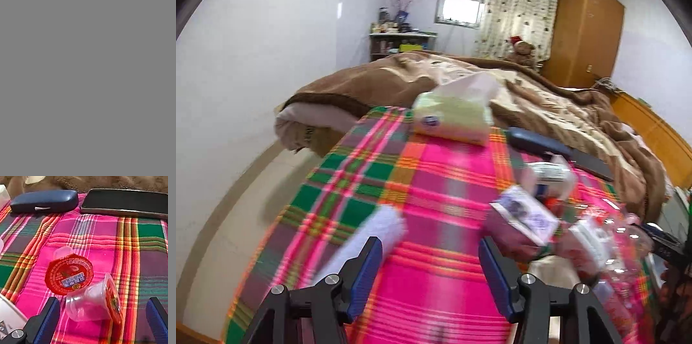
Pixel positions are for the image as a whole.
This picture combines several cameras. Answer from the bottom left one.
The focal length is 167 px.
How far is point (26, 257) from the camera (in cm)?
21.0
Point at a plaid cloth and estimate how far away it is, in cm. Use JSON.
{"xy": [132, 247], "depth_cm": 20.3}
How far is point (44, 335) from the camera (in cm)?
8.2
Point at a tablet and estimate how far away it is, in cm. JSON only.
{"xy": [127, 203], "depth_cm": 26.6}
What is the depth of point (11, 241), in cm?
23.8
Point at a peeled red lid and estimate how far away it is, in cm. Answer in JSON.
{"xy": [70, 275], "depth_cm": 15.1}
